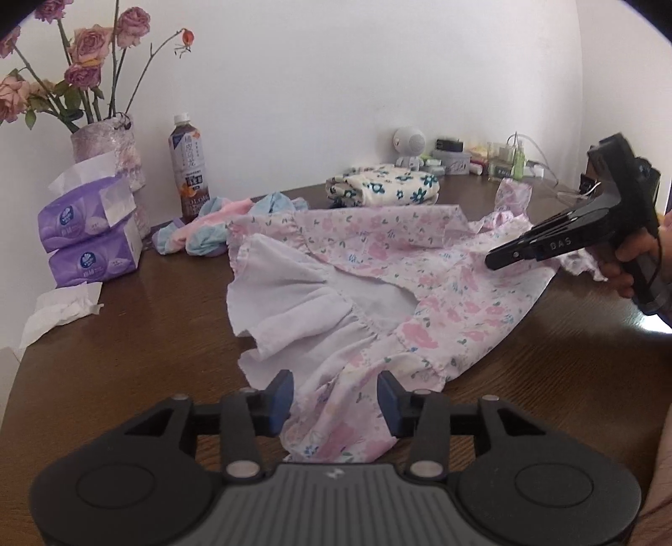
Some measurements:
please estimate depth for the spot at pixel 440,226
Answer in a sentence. By my estimate, the spot at pixel 440,226 is 340 mm from the camera.
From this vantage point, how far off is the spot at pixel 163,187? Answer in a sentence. The picture puts the spot at pixel 163,187 at a depth of 535 mm.
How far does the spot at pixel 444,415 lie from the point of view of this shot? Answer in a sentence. In camera coordinates, the spot at pixel 444,415 has a depth of 84 mm.
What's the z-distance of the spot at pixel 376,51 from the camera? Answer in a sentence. The estimated depth of the spot at pixel 376,51 from the camera is 572 mm.
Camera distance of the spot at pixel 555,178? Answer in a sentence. The depth of the spot at pixel 555,178 is 844 mm.
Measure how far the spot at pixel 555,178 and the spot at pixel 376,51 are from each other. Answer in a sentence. The estimated distance from the spot at pixel 376,51 to the spot at pixel 555,178 is 755 mm.
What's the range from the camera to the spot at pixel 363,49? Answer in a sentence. The spot at pixel 363,49 is at a depth of 559 mm.
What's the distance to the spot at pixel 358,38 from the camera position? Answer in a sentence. Seen from the camera, the spot at pixel 358,38 lies at a depth of 537 mm.
